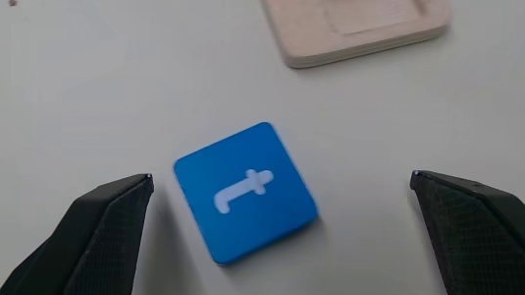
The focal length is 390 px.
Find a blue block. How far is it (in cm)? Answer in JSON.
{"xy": [248, 198], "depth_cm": 10.8}
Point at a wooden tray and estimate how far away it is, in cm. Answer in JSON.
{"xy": [323, 26], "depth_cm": 13.9}
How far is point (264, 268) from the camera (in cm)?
11.1
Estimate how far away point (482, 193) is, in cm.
7.6
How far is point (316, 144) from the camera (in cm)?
12.6
